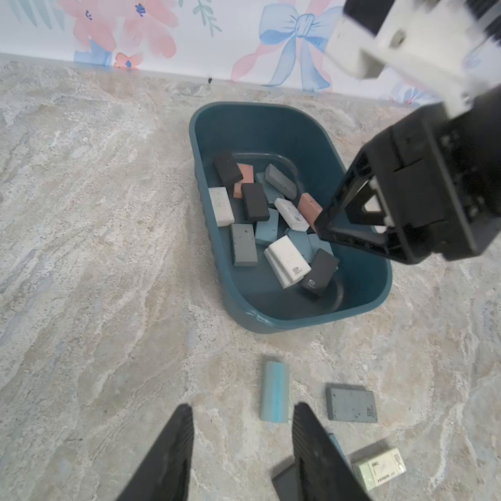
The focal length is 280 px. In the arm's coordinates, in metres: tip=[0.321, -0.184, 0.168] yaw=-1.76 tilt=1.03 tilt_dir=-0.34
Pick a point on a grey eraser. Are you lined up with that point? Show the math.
Grey eraser: at (352, 404)
Where the gripper would land if lowered vertically: (198, 427)
Error right in the picture ≈ 0.135 m
Error up in the picture ≈ 0.018 m
Picture right, in the arm's axes = (cos(yaw), sin(yaw)) = (cos(-1.76), sin(-1.76)) = (-0.188, -0.982)
Picture up, in the arm's axes = (-sin(yaw), cos(yaw)) = (0.982, -0.188)
Move = error right × picture right + error up × picture up = 0.135 × (-0.188, -0.982) + 0.018 × (0.982, -0.188) = (-0.008, -0.136) m
Target = tip + move = (0.321, -0.184) + (-0.008, -0.136) = (0.313, -0.320) m
Length of the move = √((-0.008)² + (-0.136)²) = 0.136 m
Lined up (within 0.02 m)? 0.136 ≥ 0.02, so no
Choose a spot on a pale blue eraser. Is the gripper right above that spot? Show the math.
Pale blue eraser: at (274, 393)
Where the gripper would land if lowered vertically: (198, 427)
Error right in the picture ≈ 0.061 m
Error up in the picture ≈ 0.024 m
Picture right, in the arm's axes = (cos(yaw), sin(yaw)) = (cos(-1.76), sin(-1.76)) = (-0.188, -0.982)
Picture up, in the arm's axes = (-sin(yaw), cos(yaw)) = (0.982, -0.188)
Move = error right × picture right + error up × picture up = 0.061 × (-0.188, -0.982) + 0.024 × (0.982, -0.188) = (0.012, -0.064) m
Target = tip + move = (0.321, -0.184) + (0.012, -0.064) = (0.333, -0.248) m
Length of the move = √(0.012² + (-0.064)²) = 0.065 m
Lined up (within 0.02 m)? 0.065 ≥ 0.02, so no
